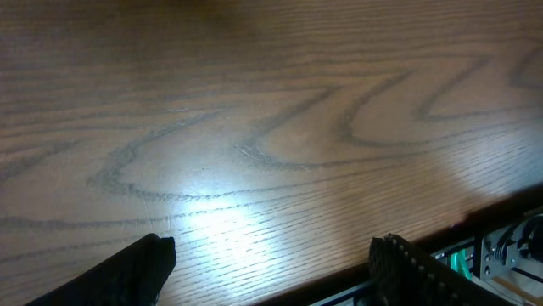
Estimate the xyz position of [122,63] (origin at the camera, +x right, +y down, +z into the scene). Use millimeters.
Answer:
(-110, -65, 199)

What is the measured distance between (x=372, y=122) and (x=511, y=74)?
195 mm

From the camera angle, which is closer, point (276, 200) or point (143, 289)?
point (143, 289)

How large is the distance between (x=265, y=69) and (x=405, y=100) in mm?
152

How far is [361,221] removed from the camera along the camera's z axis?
0.30 m

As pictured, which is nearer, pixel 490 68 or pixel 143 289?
pixel 143 289

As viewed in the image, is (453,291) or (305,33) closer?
(453,291)

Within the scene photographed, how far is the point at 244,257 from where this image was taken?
26.6cm

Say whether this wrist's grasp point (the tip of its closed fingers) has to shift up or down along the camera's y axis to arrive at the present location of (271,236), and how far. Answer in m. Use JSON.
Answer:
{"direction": "down", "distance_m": 0.048}

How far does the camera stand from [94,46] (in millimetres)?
192

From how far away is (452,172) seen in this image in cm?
32.7

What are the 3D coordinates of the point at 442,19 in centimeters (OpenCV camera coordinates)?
(17.0, -13.5, 27.5)

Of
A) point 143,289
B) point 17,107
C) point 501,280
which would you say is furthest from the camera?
point 501,280

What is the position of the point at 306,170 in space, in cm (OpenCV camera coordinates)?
(3.2, 1.6, 26.6)

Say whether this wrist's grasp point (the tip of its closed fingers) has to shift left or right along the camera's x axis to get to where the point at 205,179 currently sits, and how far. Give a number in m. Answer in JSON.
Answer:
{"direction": "left", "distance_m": 0.058}

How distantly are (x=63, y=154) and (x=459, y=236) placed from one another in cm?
42.4

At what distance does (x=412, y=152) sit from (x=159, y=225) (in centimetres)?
26.6

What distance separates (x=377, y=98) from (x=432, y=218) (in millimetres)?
173

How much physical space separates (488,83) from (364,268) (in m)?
0.26

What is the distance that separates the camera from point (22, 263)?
208 mm

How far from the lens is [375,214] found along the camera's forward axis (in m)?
0.30

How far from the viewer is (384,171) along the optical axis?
0.969ft

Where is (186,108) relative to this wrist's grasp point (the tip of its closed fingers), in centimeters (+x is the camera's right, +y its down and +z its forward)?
(-6.9, -7.0, 12.4)

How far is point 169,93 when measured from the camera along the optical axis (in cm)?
21.3

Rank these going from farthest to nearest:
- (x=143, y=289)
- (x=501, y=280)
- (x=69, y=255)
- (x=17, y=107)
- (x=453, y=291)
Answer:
(x=501, y=280)
(x=69, y=255)
(x=17, y=107)
(x=143, y=289)
(x=453, y=291)

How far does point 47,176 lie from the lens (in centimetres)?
20.0

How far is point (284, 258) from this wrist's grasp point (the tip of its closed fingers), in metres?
0.20
